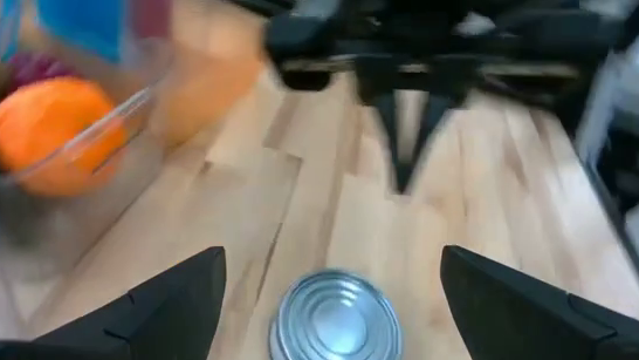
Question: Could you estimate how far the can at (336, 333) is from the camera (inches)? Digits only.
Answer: 9.2

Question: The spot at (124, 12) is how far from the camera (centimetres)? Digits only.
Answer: 28.5

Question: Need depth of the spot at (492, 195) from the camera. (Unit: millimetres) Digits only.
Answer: 425

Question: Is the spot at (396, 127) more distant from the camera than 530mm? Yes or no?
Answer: no

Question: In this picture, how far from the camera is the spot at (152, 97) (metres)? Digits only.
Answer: 0.250

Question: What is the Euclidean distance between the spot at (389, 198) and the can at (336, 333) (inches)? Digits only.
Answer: 6.8

